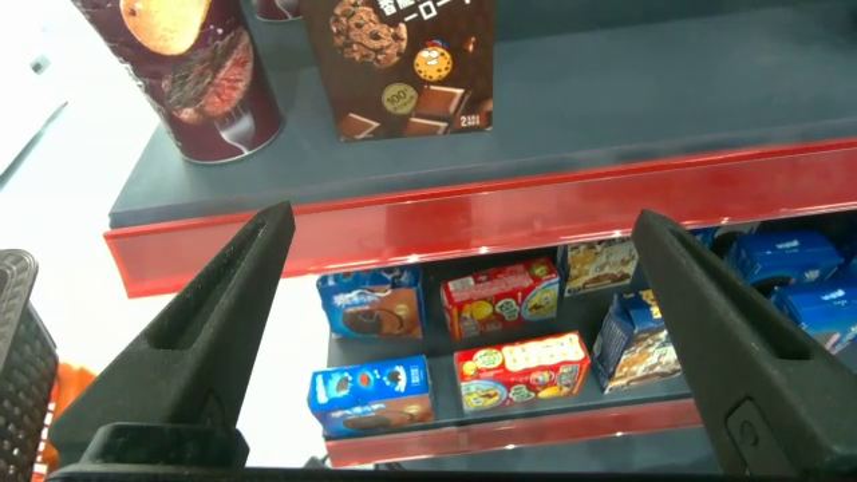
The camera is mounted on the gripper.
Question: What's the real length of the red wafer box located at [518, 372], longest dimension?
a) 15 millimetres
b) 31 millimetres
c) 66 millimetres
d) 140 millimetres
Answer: d)

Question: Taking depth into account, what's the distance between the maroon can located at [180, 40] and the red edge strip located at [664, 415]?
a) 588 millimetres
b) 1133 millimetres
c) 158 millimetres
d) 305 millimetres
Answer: a)

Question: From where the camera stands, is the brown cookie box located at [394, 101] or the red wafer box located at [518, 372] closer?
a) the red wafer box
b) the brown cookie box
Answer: b)

